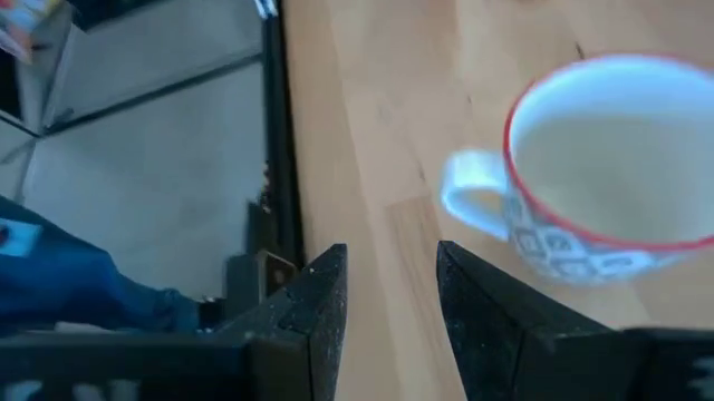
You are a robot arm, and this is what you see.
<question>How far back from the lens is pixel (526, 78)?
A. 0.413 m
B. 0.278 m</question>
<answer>B</answer>
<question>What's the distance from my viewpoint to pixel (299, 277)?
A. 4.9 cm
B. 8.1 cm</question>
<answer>B</answer>
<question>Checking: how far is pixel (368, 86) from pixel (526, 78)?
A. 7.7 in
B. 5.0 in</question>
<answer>B</answer>
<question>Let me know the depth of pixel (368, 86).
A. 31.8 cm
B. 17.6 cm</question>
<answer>A</answer>
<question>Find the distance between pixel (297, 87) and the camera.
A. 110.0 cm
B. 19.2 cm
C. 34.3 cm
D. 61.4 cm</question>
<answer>C</answer>
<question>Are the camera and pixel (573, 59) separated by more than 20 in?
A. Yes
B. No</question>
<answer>B</answer>
